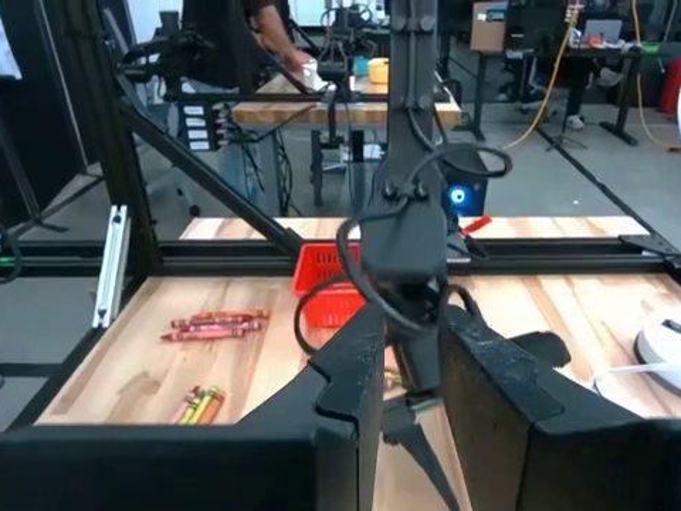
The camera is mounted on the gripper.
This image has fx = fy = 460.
Prompt: Camera distance of the point at (657, 149) (feet)? Format: JSON
Response: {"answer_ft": 12.5}

Prompt: What distance is the point at (31, 104) from the camera at (feet)? Format: JSON
Response: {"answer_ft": 9.0}

Prompt: What's the distance from my viewpoint to the point at (673, 223) (feet)? Format: JSON
Response: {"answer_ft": 8.6}

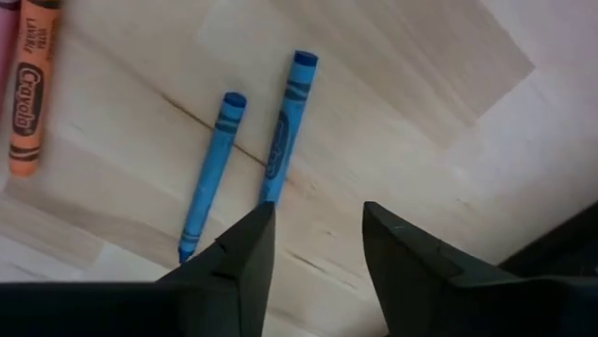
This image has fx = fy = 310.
Prompt: Camera distance of the point at (37, 323) (feet)? Format: JSON
Response: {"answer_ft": 0.1}

Prompt: What distance is the point at (72, 238) from the camera at (feet)? Format: JSON
Response: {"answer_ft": 0.5}

Prompt: What's the distance from my viewpoint to the point at (323, 141) (feet)? Format: JSON
Response: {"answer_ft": 0.4}

